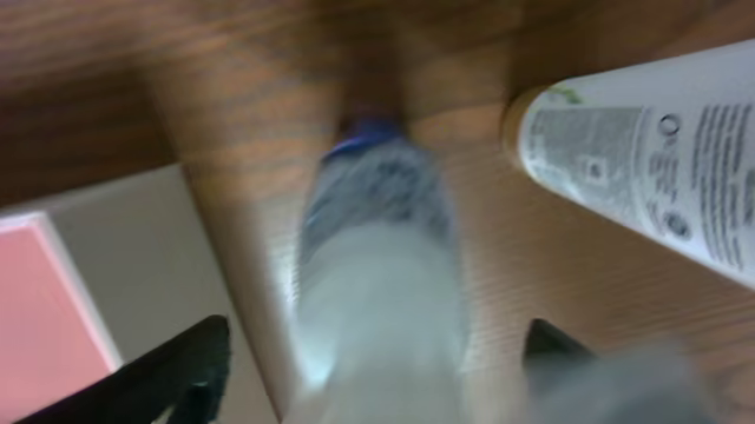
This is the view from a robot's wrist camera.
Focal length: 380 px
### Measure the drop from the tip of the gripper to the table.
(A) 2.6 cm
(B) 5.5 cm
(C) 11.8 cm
C

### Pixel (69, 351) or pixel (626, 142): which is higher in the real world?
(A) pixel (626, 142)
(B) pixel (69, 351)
A

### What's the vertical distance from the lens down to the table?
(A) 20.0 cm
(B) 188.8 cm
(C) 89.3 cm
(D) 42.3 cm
A

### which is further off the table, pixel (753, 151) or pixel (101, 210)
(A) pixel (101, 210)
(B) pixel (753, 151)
B

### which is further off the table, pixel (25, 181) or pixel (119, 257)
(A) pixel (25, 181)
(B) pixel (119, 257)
B

